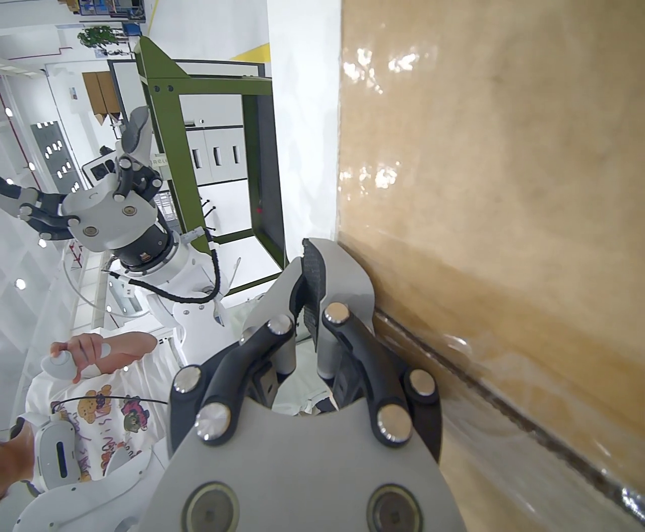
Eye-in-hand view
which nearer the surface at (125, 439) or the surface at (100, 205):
The surface at (100, 205).
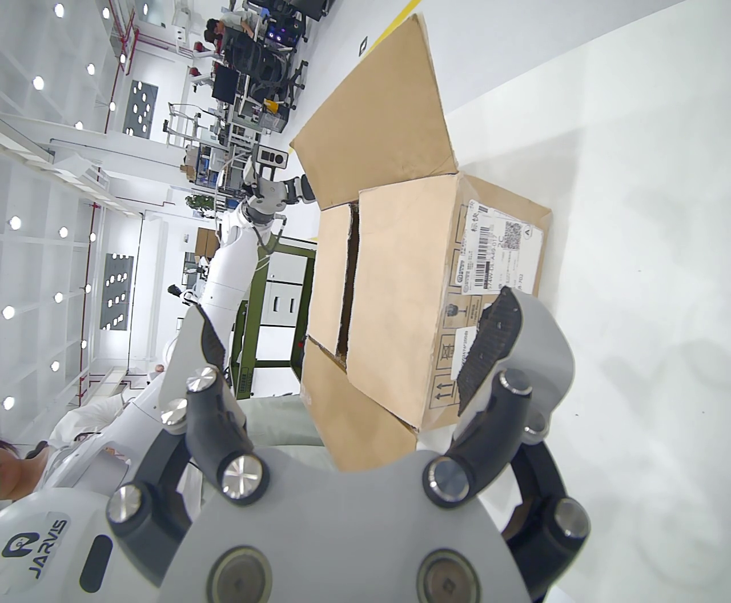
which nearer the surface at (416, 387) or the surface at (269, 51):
The surface at (416, 387).
